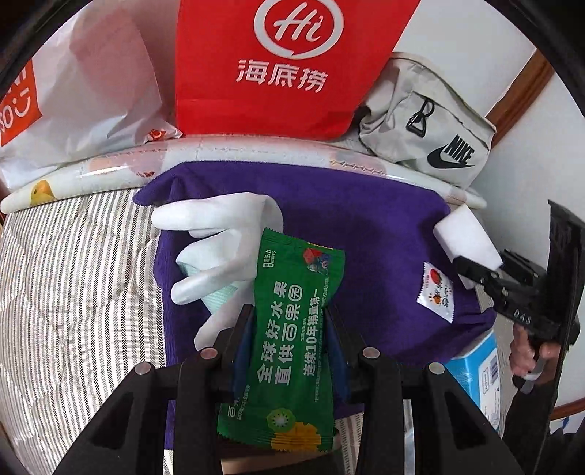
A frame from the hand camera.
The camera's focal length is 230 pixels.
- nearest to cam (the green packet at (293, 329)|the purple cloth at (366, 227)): The green packet
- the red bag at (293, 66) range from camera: 0.171 metres
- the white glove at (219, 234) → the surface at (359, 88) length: 0.237 metres
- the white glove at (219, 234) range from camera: 0.137 metres
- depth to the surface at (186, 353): 0.113 metres
